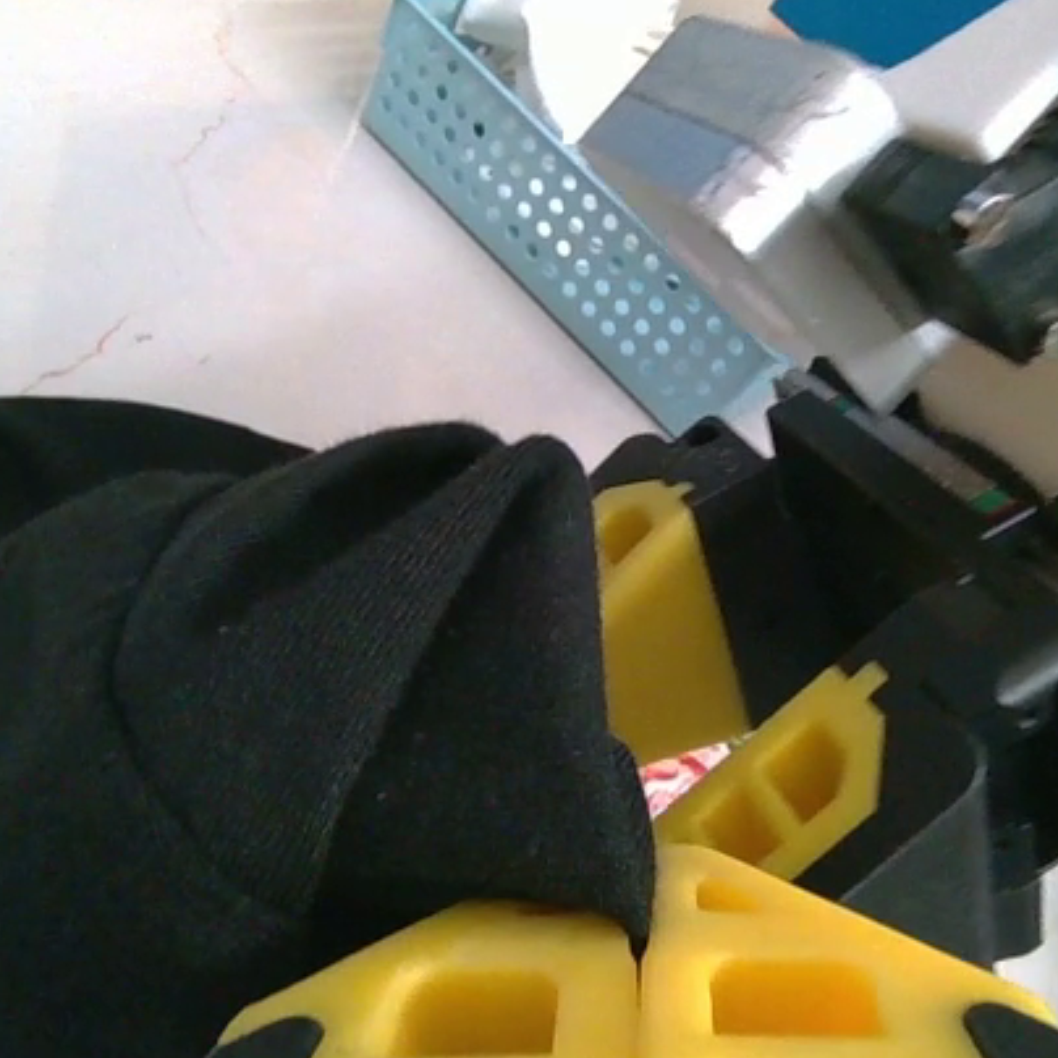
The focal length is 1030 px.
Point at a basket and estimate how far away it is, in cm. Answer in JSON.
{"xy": [548, 208], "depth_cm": 53.2}
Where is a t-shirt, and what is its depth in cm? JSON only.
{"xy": [310, 676], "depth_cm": 8.0}
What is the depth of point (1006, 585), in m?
0.132
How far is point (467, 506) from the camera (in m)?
0.089
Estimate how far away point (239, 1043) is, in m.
0.061
